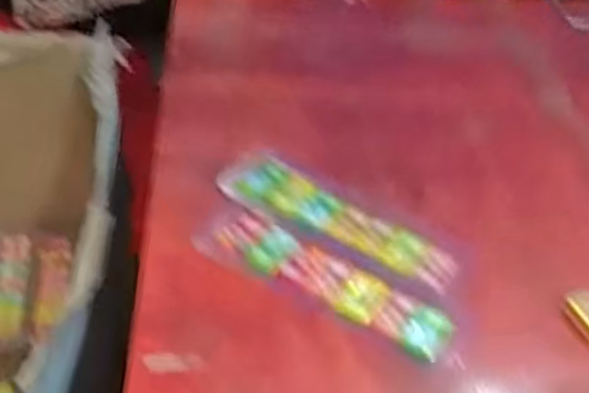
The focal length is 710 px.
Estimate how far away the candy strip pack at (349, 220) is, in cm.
37.4
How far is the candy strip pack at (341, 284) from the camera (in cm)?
34.3
